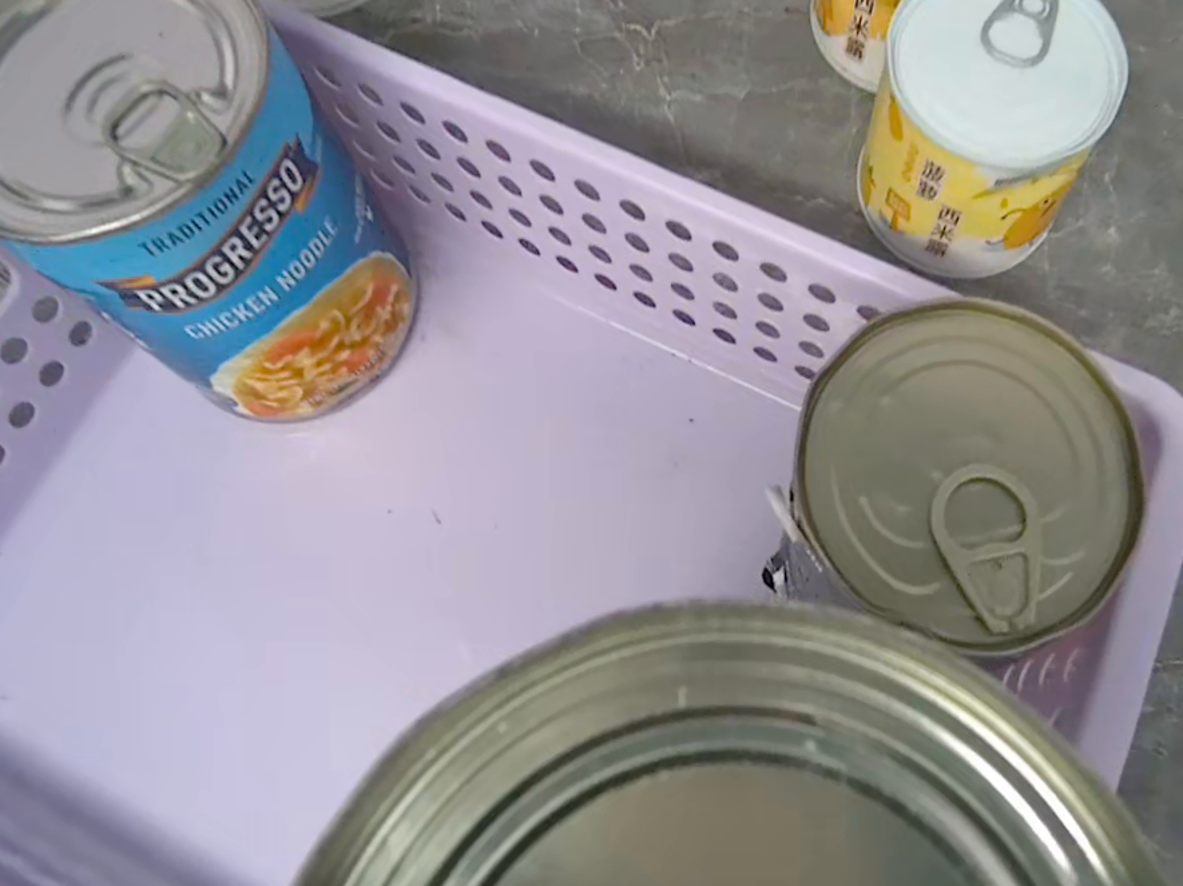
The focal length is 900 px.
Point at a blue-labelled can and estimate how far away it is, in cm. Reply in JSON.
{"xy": [166, 174], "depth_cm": 20.5}
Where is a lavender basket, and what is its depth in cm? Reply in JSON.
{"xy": [124, 604], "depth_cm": 28.7}
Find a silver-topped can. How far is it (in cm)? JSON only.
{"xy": [965, 477], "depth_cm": 18.6}
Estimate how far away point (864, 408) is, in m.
0.193
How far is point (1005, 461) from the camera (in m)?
0.189
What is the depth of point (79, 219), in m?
0.200
